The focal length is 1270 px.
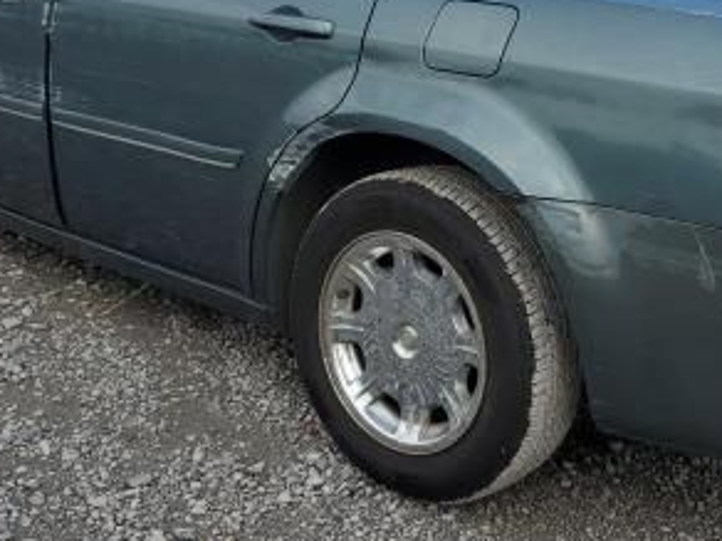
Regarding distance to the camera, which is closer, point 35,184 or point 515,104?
point 515,104

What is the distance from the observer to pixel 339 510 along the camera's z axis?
2977 millimetres

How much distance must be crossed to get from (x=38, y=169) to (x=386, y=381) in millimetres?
1408

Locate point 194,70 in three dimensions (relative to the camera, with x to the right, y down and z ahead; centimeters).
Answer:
(-42, -51, 321)

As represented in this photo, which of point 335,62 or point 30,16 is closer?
point 335,62

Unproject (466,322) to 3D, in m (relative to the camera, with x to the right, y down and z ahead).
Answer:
(0.23, 0.11, 2.77)

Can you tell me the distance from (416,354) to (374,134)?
507mm

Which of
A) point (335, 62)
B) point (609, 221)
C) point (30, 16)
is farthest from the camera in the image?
point (30, 16)

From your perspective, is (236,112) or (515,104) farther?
(236,112)

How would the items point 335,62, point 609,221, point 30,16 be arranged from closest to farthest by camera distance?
point 609,221 → point 335,62 → point 30,16

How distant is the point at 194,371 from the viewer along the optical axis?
12.0 ft

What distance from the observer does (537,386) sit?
2631mm

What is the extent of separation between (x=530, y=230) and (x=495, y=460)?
51 cm

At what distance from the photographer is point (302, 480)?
3.10 metres

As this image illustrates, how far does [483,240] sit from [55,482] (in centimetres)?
120

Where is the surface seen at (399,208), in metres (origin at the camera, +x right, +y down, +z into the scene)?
(0.08, -0.14, 2.79)

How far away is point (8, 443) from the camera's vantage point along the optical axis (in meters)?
3.25

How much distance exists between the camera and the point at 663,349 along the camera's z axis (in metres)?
2.46

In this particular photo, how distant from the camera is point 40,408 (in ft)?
11.3

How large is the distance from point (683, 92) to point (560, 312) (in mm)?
538

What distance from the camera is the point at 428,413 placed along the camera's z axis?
9.60ft

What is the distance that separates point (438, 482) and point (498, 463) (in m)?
0.18

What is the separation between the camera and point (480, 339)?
2.73 m
